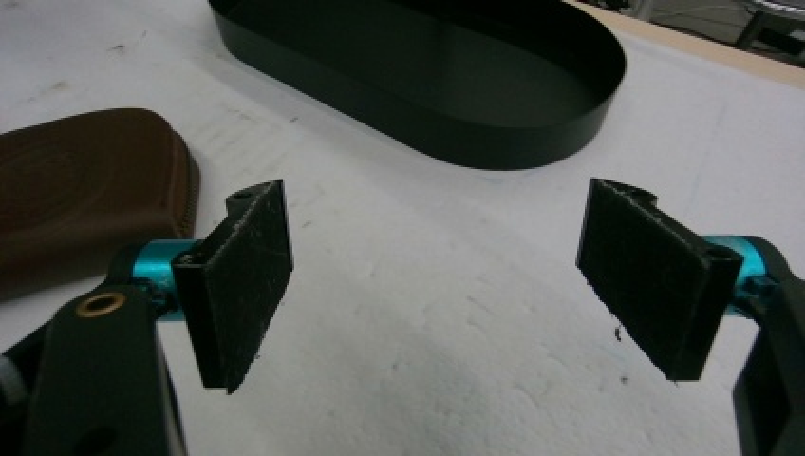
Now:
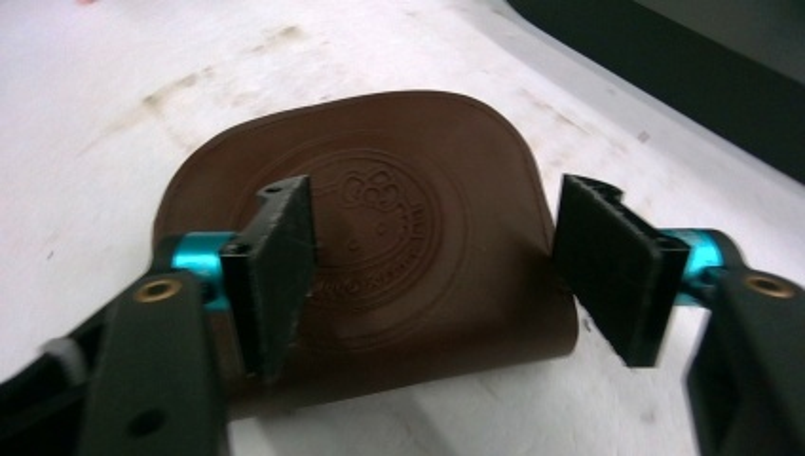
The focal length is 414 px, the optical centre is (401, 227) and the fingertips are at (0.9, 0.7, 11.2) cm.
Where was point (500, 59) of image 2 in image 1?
[212, 86]
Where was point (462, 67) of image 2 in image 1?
[183, 94]
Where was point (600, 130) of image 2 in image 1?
[267, 119]
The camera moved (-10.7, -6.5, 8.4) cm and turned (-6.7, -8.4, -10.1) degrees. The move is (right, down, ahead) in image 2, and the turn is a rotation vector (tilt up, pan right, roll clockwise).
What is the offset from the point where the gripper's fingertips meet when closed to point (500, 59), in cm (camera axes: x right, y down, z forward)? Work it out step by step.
Same point in image 1: (212, 86)
Lens distortion: small
With the camera's turn undone = (212, 86) rotated by (6.7, 8.4, 10.1) degrees = (305, 12)
Disparity in x = 305 - 500 = -195 px
Pixels from centre = 305 - 401 = -96 px
Depth = (focal length * move right - pixels from centre * move ahead) / disparity = (414 * (-10.7) - (-96) * 8.4) / (-195) = (-4429.8 - (-806.4)) / (-195) = -3623.4 / (-195) = 18.6 cm
Right of the camera = (x - centre x) * depth / focal length = (500 - 401) * 18.6 / 414 = 4.4 cm
Down from the camera = (y - centre y) * depth / focal length = (59 - 227) * 18.6 / 414 = -7.5 cm
From the fingertips = (right, down, depth) - fingertips = (4.4, -7.5, 18.6) - (0.9, 0.7, 11.2) = (3.5, -8.2, 7.4) cm
Between the fingers? no
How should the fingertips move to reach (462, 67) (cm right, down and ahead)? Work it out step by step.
Same point in image 1: (183, 94)
Lens distortion: small
With the camera's turn undone = (183, 94) rotated by (6.7, 8.4, 10.1) degrees = (277, 17)
Disparity in x = 277 - 462 = -185 px
Pixels from centre = 277 - 401 = -124 px
Depth = (focal length * move right - pixels from centre * move ahead) / disparity = (414 * (-10.7) - (-124) * 8.4) / (-185) = (-4429.8 - (-1041.6)) / (-185) = -3388.2 / (-185) = 18.3 cm
Right of the camera = (x - centre x) * depth / focal length = (462 - 401) * 18.3 / 414 = 2.7 cm
Down from the camera = (y - centre y) * depth / focal length = (67 - 227) * 18.3 / 414 = -7.1 cm
From the fingertips = (right, down, depth) - fingertips = (2.7, -7.1, 18.3) - (0.9, 0.7, 11.2) = (1.8, -7.8, 7.1) cm
Between the fingers? no
